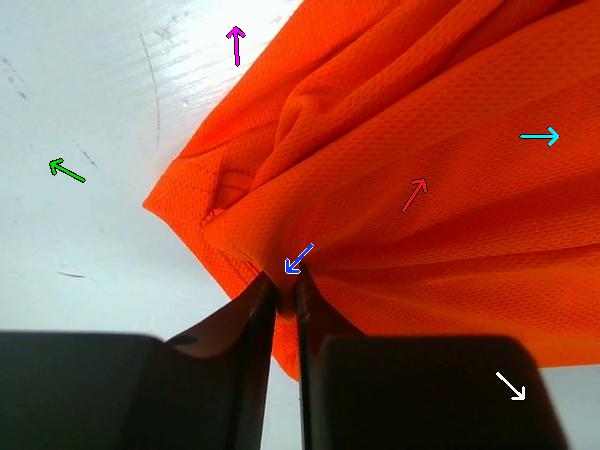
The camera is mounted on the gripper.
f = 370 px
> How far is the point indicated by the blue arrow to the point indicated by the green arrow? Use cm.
The point indicated by the blue arrow and the point indicated by the green arrow are 10.3 cm apart.
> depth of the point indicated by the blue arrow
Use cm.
The range from the camera to the point indicated by the blue arrow is 13.4 cm.
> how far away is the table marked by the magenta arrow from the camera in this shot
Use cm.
Along the camera's viewing axis, the table marked by the magenta arrow is 10.9 cm out.
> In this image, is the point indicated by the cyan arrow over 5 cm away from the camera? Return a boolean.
true
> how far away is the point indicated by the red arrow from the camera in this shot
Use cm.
The point indicated by the red arrow appears at a camera distance of 12.1 cm.
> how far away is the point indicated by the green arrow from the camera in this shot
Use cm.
The distance between the lens and the point indicated by the green arrow is 14.4 cm.
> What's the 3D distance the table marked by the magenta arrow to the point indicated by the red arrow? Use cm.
Between the table marked by the magenta arrow and the point indicated by the red arrow, the distance is 7.5 cm.
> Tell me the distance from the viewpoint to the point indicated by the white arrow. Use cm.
The depth of the point indicated by the white arrow is 3.1 cm.
